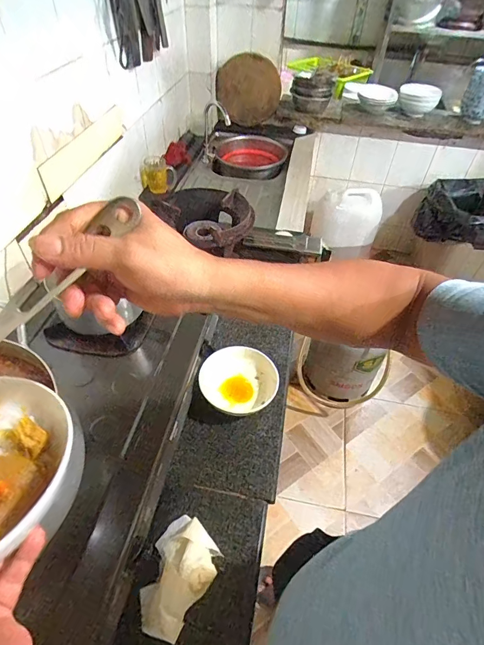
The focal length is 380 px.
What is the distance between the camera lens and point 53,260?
0.840ft

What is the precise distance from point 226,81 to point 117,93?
1.016m

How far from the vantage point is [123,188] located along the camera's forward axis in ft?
4.715

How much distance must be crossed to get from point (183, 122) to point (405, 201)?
1.259 meters

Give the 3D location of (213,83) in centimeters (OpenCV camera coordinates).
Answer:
(-14.7, -123.9, 195.3)

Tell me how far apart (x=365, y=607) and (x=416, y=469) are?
1.360m

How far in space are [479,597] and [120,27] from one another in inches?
57.60

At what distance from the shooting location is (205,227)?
1186mm

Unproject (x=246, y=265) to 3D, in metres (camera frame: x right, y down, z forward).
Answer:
(0.004, -0.049, 0.324)

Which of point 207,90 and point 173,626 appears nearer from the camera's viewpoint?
point 173,626

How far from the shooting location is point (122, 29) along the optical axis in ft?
3.710

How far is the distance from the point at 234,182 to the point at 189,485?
4.306ft

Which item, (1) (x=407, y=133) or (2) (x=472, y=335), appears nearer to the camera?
(2) (x=472, y=335)

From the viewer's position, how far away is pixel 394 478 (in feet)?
4.663

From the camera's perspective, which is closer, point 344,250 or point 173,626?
point 173,626

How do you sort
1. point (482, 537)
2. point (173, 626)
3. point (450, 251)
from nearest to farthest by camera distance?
point (482, 537)
point (173, 626)
point (450, 251)

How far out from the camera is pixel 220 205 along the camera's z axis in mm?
1203

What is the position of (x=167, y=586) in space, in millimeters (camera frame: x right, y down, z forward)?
(-115, 406, 581)

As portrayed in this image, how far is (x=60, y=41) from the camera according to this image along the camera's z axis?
103.9 cm

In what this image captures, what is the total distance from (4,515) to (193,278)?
255 millimetres

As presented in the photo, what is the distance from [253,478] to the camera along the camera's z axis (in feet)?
2.429

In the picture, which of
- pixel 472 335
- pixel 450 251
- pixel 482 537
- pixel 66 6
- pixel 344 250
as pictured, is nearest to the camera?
pixel 482 537

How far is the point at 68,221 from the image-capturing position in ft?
0.865
